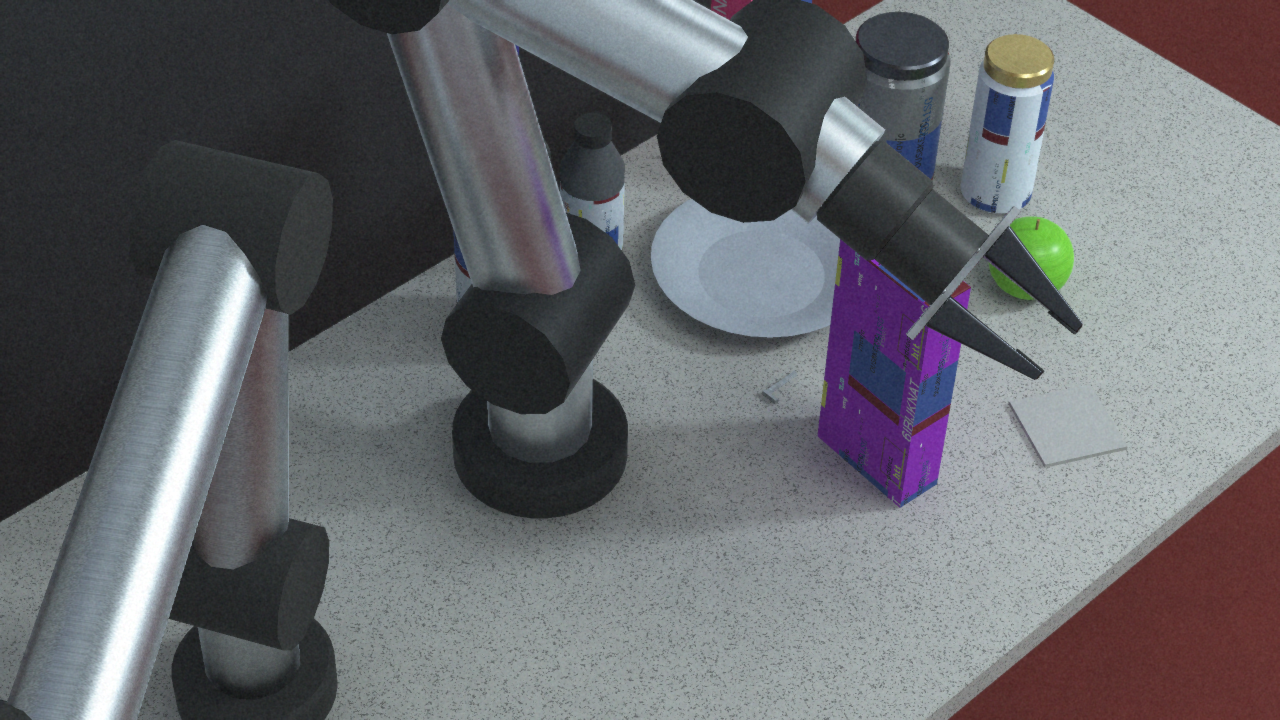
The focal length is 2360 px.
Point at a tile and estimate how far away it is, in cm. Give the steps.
Pixel: (1067, 425)
Edge pixels: (1026, 434), (1109, 416)
Size in the image = √((1109 − 1026)² + (434 − 416)²) = 85 px
Real size ≈ 7.0 cm
Distance = focal length × real size ÷ size in the image = 2360 × 7.0 ÷ 85 = 194.4 cm
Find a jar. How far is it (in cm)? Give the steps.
Pixel: (1007, 123)
Edge pixels: (990, 212), (1023, 35)
Size in the image = √((1023 − 990)² + (212 − 35)²) = 180 px
Real size ≈ 15.9 cm
Distance = focal length × real size ÷ size in the image = 2360 × 15.9 ÷ 180 = 208.5 cm
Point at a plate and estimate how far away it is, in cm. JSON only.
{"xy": [747, 271], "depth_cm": 196.8}
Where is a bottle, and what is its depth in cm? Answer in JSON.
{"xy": [594, 176], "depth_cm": 188.9}
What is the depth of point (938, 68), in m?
1.949
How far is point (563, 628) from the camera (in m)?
1.706
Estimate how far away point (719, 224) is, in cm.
200.1
